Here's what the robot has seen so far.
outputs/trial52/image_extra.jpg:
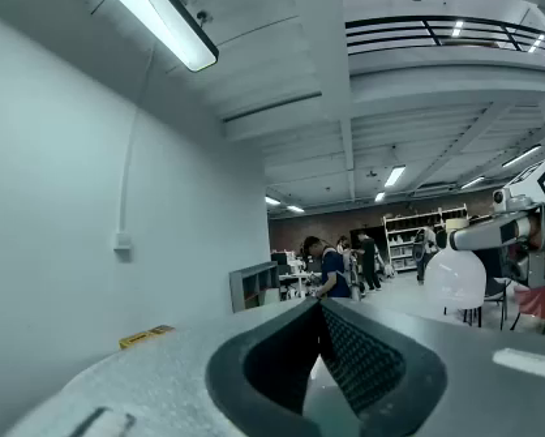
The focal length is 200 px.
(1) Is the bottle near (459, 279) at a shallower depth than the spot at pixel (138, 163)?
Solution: yes
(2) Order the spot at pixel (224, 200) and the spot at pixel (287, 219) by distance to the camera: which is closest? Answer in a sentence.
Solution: Measured from the camera, the closer of the spot at pixel (224, 200) and the spot at pixel (287, 219) is the spot at pixel (224, 200).
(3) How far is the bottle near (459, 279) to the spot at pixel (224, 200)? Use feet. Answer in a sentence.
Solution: The Euclidean distance from the bottle near (459, 279) to the spot at pixel (224, 200) measures 6.5 ft.
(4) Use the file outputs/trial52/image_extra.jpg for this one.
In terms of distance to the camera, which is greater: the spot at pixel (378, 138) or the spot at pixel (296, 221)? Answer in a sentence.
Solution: Of the spot at pixel (378, 138) and the spot at pixel (296, 221), the camera is farther from the spot at pixel (296, 221).
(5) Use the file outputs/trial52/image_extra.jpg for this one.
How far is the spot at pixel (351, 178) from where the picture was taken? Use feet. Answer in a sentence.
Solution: Measured from the camera, the spot at pixel (351, 178) is 11.4 ft away.
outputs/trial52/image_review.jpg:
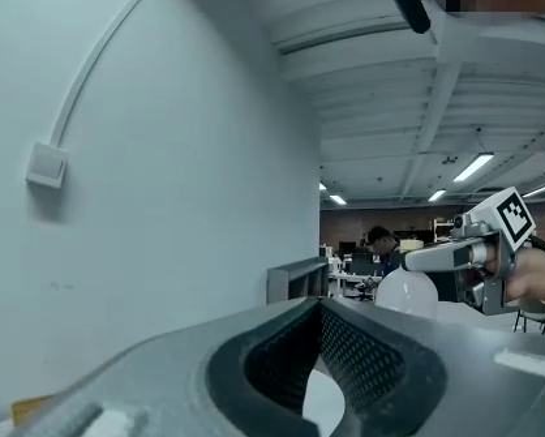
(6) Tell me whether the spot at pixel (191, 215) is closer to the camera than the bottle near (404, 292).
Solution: no
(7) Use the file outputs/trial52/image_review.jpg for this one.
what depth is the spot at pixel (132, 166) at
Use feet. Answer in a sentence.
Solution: The camera is separated from the spot at pixel (132, 166) by 1.8 ft.
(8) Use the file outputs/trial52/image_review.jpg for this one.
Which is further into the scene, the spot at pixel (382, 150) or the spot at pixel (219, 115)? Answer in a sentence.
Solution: Between the spot at pixel (219, 115) and the spot at pixel (382, 150), the one that lies farther from the camera is the spot at pixel (382, 150).
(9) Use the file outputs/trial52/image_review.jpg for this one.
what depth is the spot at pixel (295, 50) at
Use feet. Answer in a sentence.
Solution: The camera depth at the spot at pixel (295, 50) is 3.9 ft.
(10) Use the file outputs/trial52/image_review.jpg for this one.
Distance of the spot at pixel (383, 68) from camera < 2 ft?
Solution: no
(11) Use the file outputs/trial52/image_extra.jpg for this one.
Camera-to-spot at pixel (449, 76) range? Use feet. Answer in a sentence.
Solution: The camera's distance to the spot at pixel (449, 76) comes out to 3.2 ft.
